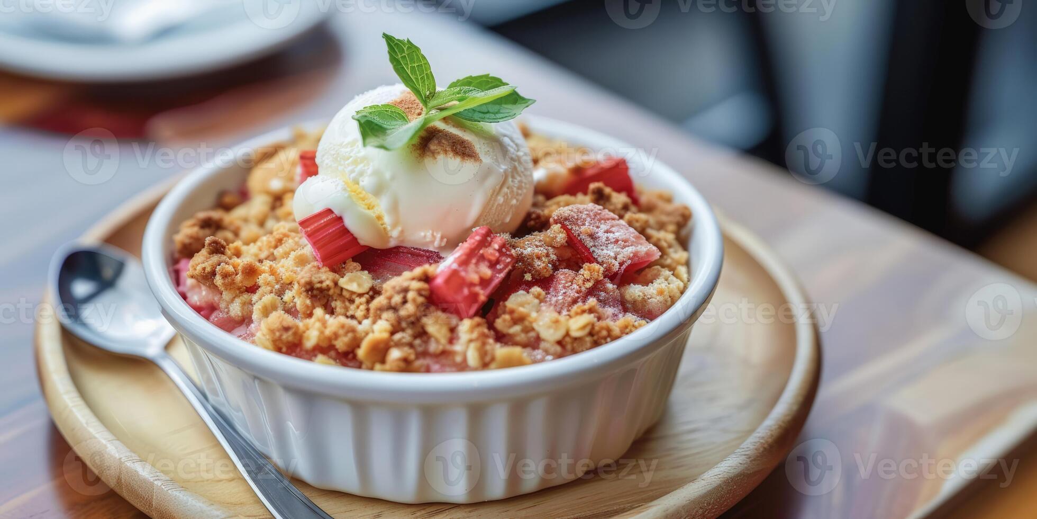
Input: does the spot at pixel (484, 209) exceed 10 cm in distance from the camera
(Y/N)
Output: Y
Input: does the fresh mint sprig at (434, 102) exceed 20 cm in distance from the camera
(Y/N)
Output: Y
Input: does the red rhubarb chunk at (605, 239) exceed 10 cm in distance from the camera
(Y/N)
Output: Y
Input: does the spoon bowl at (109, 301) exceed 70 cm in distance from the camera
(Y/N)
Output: N
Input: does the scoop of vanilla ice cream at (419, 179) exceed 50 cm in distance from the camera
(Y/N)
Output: N
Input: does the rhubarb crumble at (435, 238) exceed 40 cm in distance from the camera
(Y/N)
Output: N
